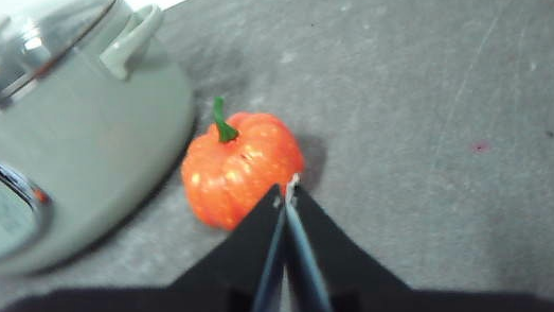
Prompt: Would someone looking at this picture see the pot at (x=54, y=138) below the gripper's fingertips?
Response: No.

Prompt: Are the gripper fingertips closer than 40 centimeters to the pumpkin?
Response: Yes.

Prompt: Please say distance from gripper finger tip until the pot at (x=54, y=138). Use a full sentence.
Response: The gap between the jaw tips and the pot is about 25 centimeters.

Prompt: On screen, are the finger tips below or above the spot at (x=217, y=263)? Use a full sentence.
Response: In the picture, the finger tips are above the spot at (x=217, y=263).

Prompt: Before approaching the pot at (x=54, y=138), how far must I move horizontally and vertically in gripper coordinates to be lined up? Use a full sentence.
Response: To center the pot at (x=54, y=138) on the tool axis, the gripper moves 16 centimeters left and 7 centimeters down.

